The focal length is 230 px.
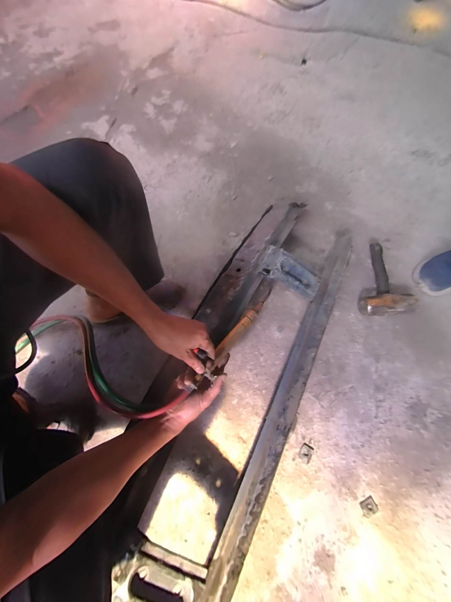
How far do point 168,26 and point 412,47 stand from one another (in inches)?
52.78

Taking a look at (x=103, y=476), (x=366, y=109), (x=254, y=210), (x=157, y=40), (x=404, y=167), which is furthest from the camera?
(x=157, y=40)

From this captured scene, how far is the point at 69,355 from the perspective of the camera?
0.652m

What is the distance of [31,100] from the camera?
1.016 meters

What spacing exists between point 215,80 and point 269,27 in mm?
538

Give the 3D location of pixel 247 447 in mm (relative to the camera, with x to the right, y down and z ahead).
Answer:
(55, 376, 594)

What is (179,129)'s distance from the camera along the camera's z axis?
1.007 meters

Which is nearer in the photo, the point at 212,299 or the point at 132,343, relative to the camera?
the point at 212,299

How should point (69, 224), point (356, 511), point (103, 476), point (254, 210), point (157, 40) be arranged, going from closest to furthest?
point (69, 224) → point (103, 476) → point (356, 511) → point (254, 210) → point (157, 40)

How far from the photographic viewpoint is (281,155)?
3.103 feet

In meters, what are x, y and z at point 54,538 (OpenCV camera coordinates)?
(-0.201, 0.279, 0.272)

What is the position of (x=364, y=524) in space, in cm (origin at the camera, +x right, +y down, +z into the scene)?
(33.2, 53.1, 55.2)

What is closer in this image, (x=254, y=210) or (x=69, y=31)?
(x=254, y=210)

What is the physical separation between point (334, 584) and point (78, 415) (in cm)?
70.0

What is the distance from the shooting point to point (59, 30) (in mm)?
1199

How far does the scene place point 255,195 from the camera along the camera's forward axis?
87.4cm

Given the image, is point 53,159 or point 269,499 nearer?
point 53,159

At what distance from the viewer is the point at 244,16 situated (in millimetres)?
1274

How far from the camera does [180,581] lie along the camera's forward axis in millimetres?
411

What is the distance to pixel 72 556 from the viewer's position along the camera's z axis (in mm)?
308

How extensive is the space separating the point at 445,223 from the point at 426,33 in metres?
1.345

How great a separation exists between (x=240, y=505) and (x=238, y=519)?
0.022 m

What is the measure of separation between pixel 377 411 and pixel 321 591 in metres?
0.413
